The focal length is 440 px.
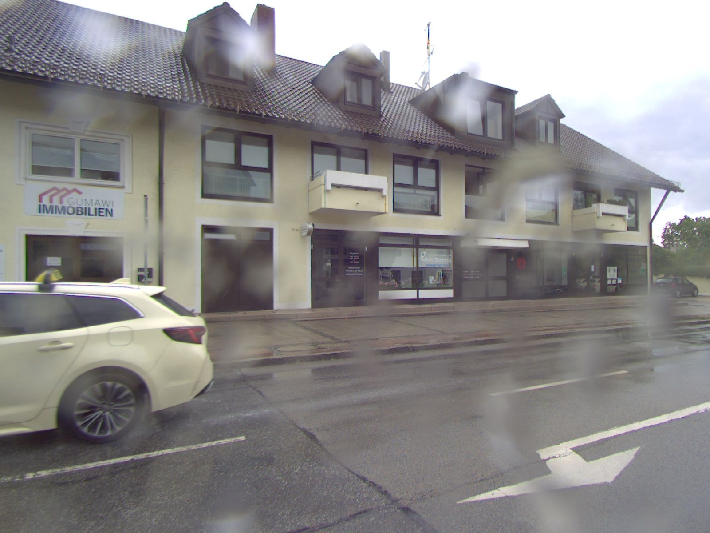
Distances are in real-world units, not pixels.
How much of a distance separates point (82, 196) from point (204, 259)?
11.4 ft

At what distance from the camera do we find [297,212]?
14906 millimetres

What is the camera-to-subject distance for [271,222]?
14522 millimetres

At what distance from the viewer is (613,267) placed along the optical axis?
25.1 m

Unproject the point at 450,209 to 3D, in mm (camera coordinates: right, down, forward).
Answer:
(3925, -2222, 17686)

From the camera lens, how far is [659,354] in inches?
304

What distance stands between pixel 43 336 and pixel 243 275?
1020 centimetres

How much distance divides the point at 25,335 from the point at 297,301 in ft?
35.8

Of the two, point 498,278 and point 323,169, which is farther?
point 498,278

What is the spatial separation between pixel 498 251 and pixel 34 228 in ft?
54.1

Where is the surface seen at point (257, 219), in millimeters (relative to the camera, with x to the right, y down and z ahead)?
(-3124, -1448, 14308)

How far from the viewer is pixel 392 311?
1472 cm

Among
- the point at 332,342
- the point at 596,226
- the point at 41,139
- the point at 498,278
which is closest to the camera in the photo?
the point at 332,342

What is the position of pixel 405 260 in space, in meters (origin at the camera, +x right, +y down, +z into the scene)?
(2.04, -0.25, 17.16)

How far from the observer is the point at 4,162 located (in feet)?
38.1

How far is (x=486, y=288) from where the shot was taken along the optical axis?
20.0m

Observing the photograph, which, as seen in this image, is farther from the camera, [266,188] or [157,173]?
[266,188]

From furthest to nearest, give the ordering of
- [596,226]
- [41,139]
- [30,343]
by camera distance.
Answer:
1. [596,226]
2. [41,139]
3. [30,343]

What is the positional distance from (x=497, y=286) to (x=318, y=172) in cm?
994

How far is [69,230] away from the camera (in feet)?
40.0

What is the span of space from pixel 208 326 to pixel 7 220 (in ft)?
33.6

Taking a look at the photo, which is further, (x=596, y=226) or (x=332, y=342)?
(x=596, y=226)

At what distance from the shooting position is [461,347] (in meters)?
9.25
